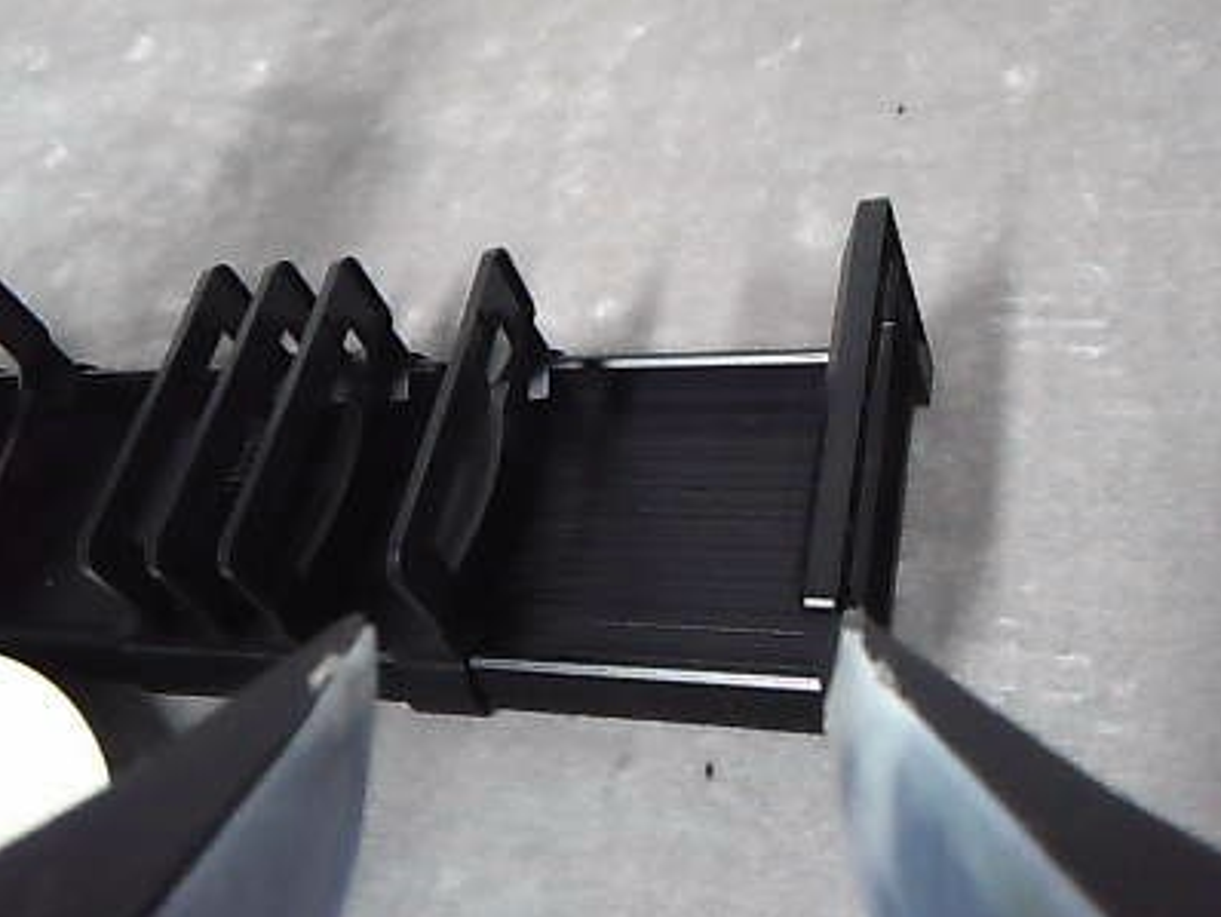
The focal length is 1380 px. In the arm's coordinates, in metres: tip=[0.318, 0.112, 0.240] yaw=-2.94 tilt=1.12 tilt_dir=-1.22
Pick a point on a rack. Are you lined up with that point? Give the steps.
Rack: at (338, 483)
Where the gripper would land if it went straight down: below the image
Gap right in the image ≈ -0.137 m
Gap up in the image ≈ 0.182 m
Image right, in the arm's axes = (cos(yaw), sin(yaw)) = (cos(-2.94), sin(-2.94)) = (-0.980, -0.200)
Image up, in the arm's axes = (-sin(yaw), cos(yaw)) = (0.200, -0.980)
Move = gap right × image right + gap up × image up = -0.137 × (-0.980, -0.200) + 0.182 × (0.200, -0.980) = (0.171, -0.151) m
New position = tip + move = (0.318, 0.112) + (0.171, -0.151) = (0.489, -0.039) m
Distance to move = √(0.171² + (-0.151)²) = 0.228 m
Lined up (within 0.02 m)? 0.228 ≥ 0.02, so no
